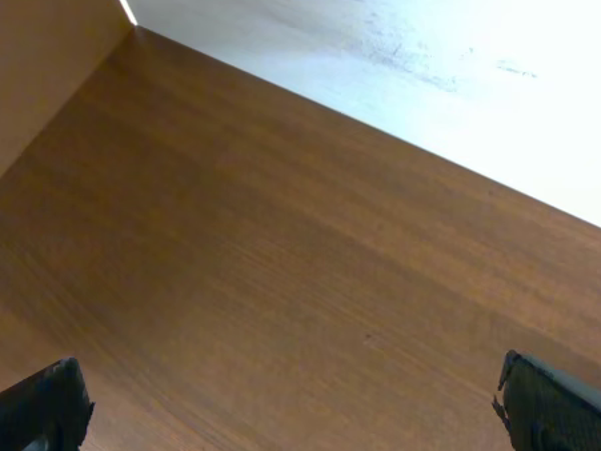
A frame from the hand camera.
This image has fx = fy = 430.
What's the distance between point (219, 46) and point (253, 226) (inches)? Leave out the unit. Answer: 10.4
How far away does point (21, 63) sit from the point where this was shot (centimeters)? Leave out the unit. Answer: 53.8
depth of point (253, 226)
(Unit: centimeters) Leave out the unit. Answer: 53.1
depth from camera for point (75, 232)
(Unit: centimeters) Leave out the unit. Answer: 54.4
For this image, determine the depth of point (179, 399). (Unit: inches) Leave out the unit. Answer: 18.2
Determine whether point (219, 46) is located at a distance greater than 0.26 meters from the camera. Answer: Yes
